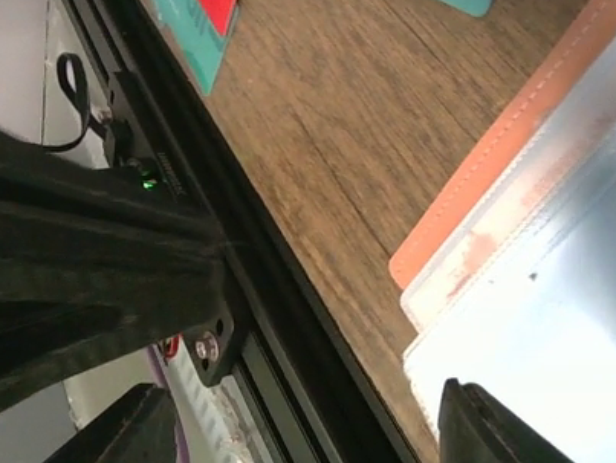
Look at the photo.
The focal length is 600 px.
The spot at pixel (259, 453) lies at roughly 30.0 centimeters from the camera.
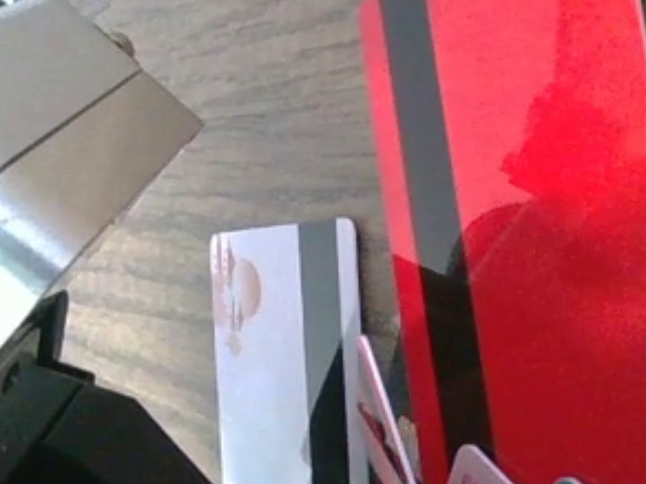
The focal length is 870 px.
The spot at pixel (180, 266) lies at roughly 21.2 centimeters from the camera.
